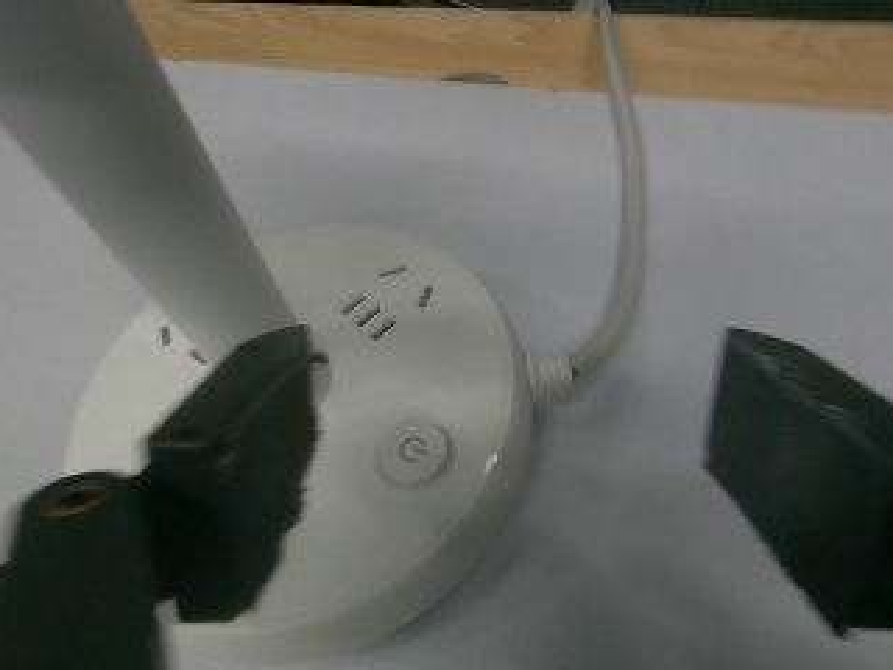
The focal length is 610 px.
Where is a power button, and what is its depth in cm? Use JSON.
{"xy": [414, 450], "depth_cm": 13.5}
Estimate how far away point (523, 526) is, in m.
0.152
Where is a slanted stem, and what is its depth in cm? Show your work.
Pixel: (124, 154)
Endpoints: (62, 191), (173, 94)
Size in pixels = sqrt((173 - 62)^2 + (191 - 94)^2) = 147 px
Real size ≈ 2.3 cm
Depth = focal length * real size / size in pixels = 610 * 2.3 / 147 = 9.5 cm
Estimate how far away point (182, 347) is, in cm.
16.3
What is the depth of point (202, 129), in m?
0.276
